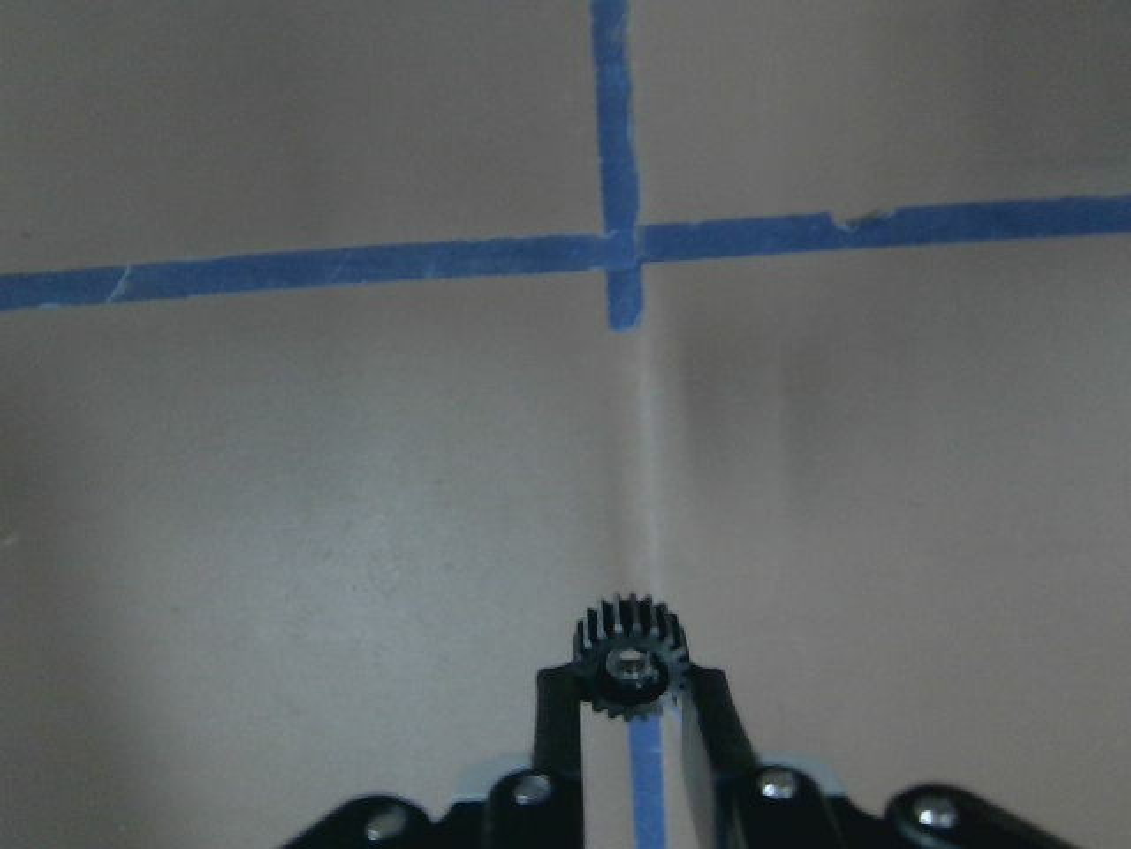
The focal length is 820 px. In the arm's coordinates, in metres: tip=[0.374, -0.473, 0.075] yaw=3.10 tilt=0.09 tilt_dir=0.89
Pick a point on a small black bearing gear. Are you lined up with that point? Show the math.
Small black bearing gear: at (630, 644)
Spot straight below the gripper: (629, 711)
Gap right in the image ≈ 0.000 m
Gap up in the image ≈ 0.014 m
Image right, in the arm's axes = (cos(yaw), sin(yaw)) = (cos(3.10), sin(3.10)) = (-0.999, 0.042)
Image up, in the arm's axes = (-sin(yaw), cos(yaw)) = (-0.042, -0.999)
Move = gap right × image right + gap up × image up = 0.000 × (-0.999, 0.042) + 0.014 × (-0.042, -0.999) = (-0.001, -0.014) m
New position = tip + move = (0.374, -0.473) + (-0.001, -0.014) = (0.373, -0.487) m
Length of the move = √((-0.001)² + (-0.014)²) = 0.014 m
Lined up (within 0.02 m)? 0.014 < 0.02, so yes
